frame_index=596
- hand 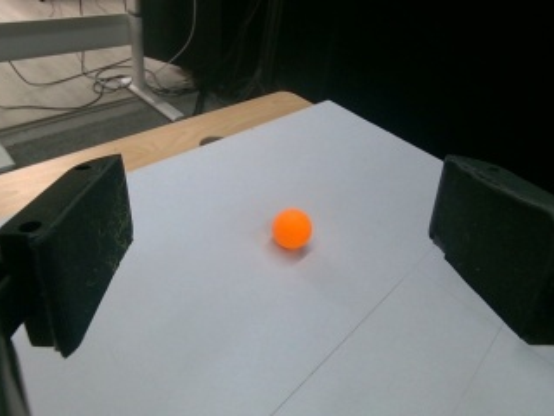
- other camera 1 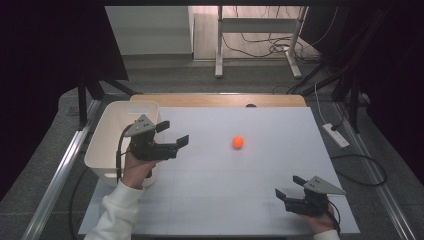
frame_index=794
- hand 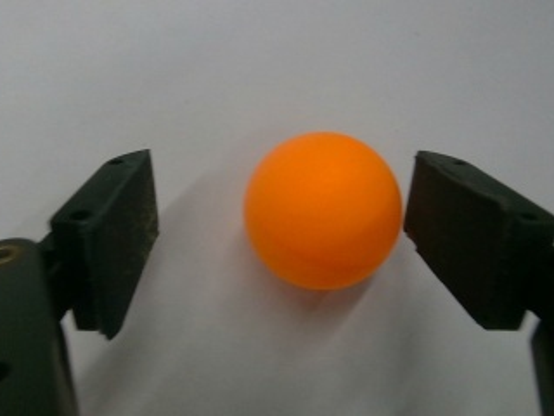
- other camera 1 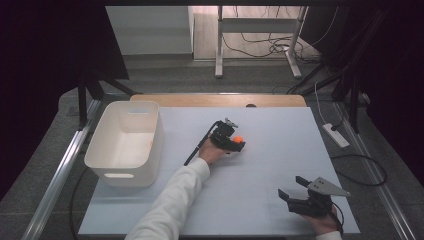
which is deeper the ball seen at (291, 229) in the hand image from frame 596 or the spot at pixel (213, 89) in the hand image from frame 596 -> The spot at pixel (213, 89) in the hand image from frame 596
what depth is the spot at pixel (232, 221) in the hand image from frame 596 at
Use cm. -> 40.2cm
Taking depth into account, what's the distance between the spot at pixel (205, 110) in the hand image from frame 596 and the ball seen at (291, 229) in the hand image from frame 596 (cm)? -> 177.8cm
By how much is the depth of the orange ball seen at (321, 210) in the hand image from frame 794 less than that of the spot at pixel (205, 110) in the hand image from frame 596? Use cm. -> 192.6cm
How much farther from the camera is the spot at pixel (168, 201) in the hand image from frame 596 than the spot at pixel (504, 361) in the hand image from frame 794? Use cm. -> 29.8cm
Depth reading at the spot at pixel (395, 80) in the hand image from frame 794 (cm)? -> 14.8cm
